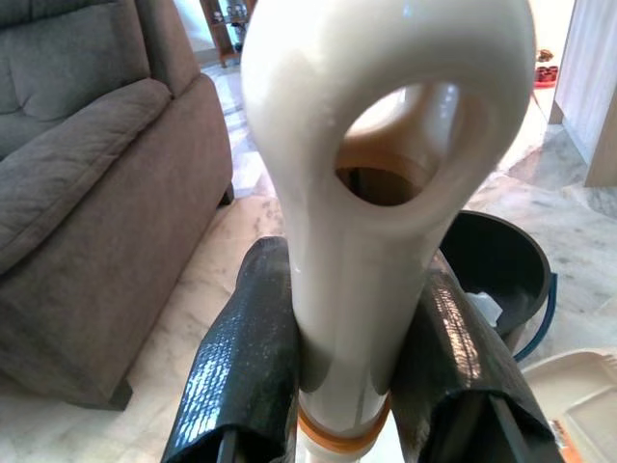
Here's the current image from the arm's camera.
How far is the surface at (285,321) from me, looking through this camera in mm?
64 millimetres.

Next, the distance between the surface at (96,75) and the surface at (223,274). Answer in mm.
635 millimetres.

When you look at this picture and think about how far things are from the camera, which would you say is nearer, the surface at (223,274) or the surface at (96,75)?
The surface at (96,75).

Of the surface at (509,36) and the surface at (147,121), which lies nearer to the camera?
The surface at (509,36).

i need the depth for the surface at (335,333)
Answer in mm.
63 millimetres.

